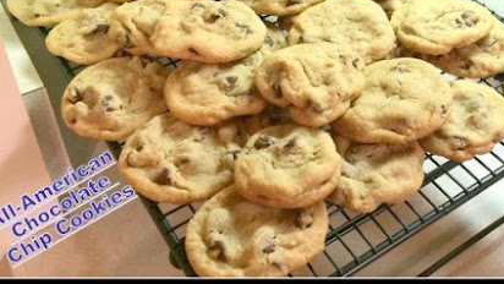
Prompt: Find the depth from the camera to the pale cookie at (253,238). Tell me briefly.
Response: The camera is 0.539 m from the pale cookie at (253,238).

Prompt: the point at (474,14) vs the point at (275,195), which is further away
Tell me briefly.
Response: The point at (474,14) is farther.

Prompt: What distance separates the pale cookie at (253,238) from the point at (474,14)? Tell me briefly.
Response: It comes to 0.214 m.

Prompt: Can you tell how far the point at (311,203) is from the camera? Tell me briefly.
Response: About 0.547 m from the camera.

